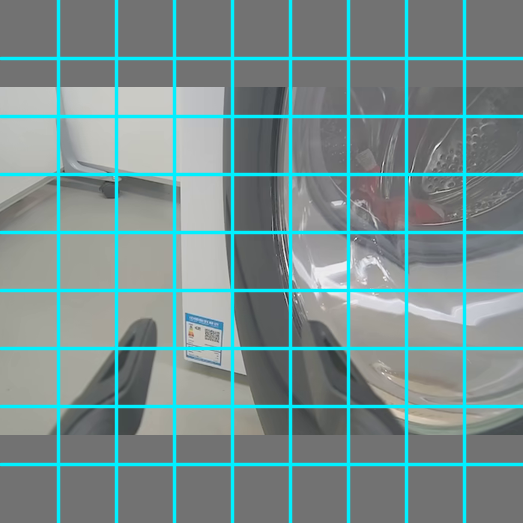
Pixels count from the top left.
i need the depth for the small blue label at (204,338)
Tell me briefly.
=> 58.4 centimeters.
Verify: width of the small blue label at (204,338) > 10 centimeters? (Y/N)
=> N
